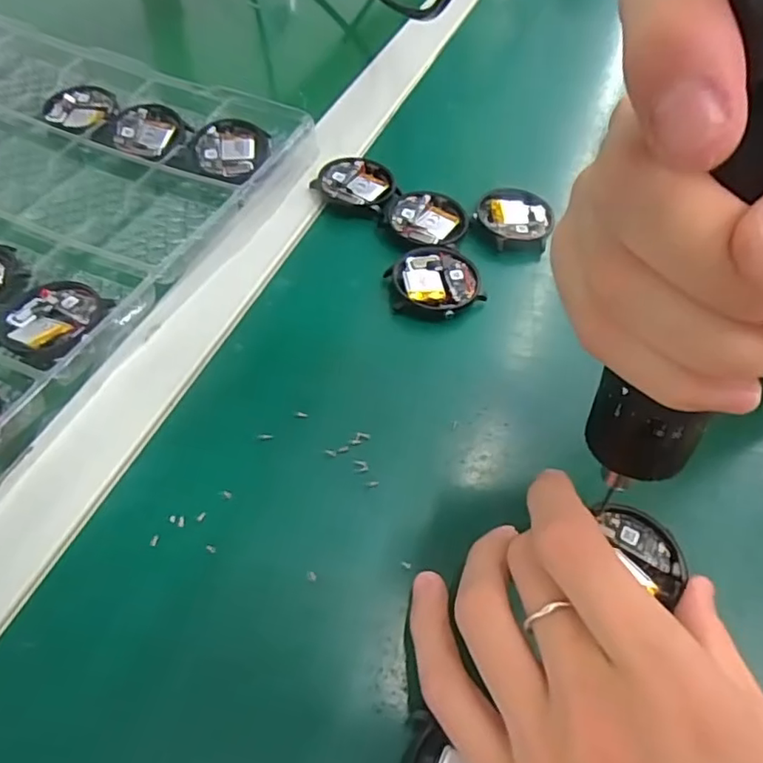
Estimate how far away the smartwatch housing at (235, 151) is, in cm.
34.3
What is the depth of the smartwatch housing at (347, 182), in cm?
34.0
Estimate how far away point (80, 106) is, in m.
0.363
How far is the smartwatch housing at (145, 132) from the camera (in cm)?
35.1
